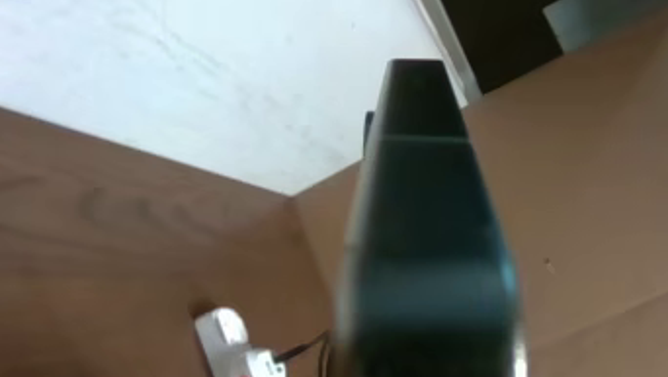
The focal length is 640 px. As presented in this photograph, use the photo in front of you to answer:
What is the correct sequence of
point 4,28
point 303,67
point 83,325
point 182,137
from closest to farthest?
point 4,28, point 83,325, point 303,67, point 182,137

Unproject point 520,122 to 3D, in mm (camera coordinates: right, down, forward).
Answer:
(303, -107, 1009)

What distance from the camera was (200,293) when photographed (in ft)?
2.427

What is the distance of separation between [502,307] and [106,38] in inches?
22.24

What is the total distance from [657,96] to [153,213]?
73.7 cm

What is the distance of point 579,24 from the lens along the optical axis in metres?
0.994

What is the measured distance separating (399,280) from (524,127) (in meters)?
1.005

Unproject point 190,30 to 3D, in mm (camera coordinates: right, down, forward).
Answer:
(-125, -139, 591)

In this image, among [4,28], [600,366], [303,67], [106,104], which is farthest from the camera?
[600,366]

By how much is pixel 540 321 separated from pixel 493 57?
1.436ft

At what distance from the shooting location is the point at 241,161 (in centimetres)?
92.6

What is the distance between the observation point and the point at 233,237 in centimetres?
88.9

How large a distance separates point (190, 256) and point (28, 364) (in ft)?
0.949

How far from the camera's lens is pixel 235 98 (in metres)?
0.748

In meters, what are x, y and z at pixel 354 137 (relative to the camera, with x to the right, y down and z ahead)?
(0.035, -0.079, 1.018)

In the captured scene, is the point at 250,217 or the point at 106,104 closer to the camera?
the point at 106,104

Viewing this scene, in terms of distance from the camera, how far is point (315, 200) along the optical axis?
116.6cm

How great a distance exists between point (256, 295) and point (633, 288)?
0.558m

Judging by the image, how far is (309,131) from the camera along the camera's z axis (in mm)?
931

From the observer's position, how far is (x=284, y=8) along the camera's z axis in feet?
2.021

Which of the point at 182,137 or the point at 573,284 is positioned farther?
the point at 573,284

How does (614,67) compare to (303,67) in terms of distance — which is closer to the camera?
(303,67)

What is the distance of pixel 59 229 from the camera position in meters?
0.583
